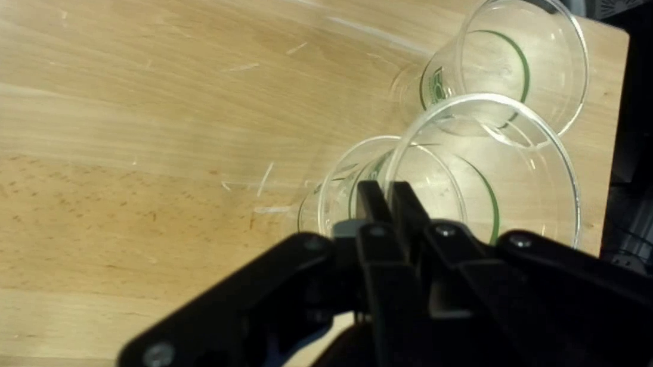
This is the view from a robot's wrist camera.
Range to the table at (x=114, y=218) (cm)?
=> 31.1
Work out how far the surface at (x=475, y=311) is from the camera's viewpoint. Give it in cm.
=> 9.1
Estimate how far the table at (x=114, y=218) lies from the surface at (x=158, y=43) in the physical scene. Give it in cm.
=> 13.3
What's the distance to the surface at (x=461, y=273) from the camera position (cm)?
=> 9.8
